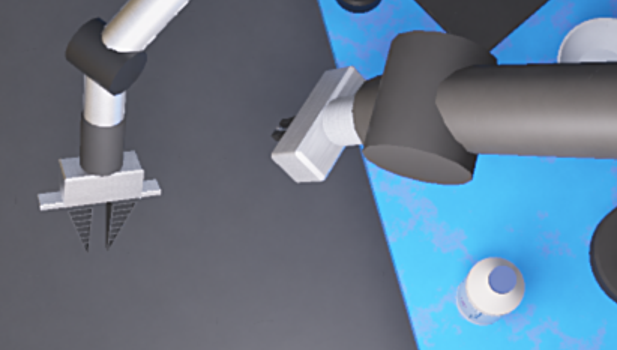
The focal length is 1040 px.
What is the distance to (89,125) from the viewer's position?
1.041 metres

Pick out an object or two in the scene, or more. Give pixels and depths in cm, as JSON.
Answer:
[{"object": "bottle", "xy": [490, 290], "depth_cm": 116.3}]

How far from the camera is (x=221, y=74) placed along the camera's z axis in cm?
228.3

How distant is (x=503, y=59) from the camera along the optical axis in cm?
137.5

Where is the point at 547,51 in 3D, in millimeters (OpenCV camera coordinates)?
(318, -164, 1377)

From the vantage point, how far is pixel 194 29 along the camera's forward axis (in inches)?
90.97

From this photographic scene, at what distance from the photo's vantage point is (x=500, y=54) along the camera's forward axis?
4.518 feet

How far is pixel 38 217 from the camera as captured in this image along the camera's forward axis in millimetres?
2208

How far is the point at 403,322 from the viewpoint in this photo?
2.143 meters

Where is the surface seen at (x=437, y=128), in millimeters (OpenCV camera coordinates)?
(117, -42, 939)

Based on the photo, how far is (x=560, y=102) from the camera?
860 millimetres
